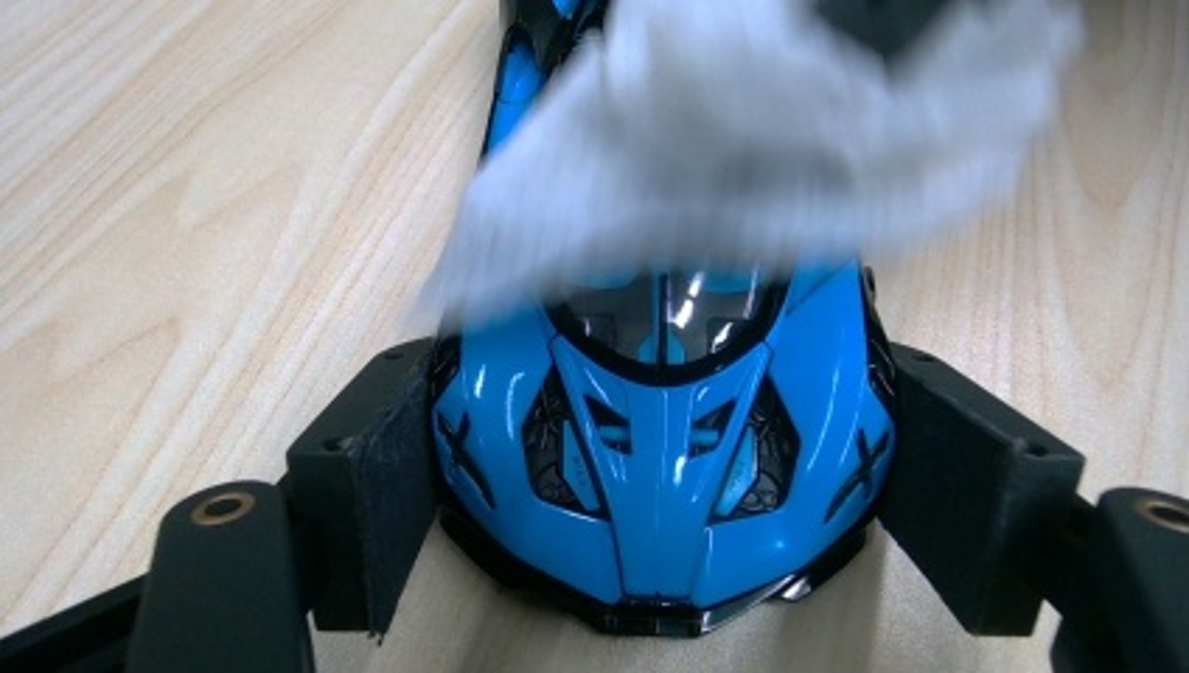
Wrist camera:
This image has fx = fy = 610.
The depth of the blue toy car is 73 mm.
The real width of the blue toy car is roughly 58 mm.
